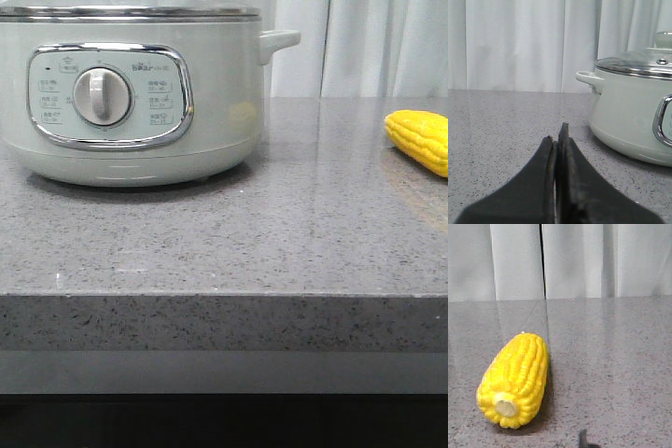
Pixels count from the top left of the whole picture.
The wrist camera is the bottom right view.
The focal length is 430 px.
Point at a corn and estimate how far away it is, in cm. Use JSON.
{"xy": [514, 380], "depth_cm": 33.2}
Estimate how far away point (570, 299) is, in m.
0.777
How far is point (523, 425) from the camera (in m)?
0.354
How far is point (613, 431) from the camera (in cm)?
33.6
